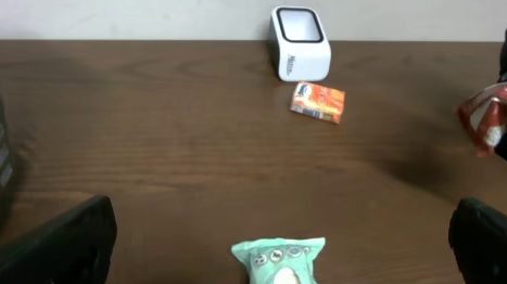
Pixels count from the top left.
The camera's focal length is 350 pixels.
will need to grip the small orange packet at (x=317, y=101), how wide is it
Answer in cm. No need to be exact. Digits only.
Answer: 7
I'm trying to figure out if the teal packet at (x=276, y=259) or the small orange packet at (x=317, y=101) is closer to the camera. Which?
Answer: teal packet
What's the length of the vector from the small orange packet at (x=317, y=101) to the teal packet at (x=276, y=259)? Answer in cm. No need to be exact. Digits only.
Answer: 26
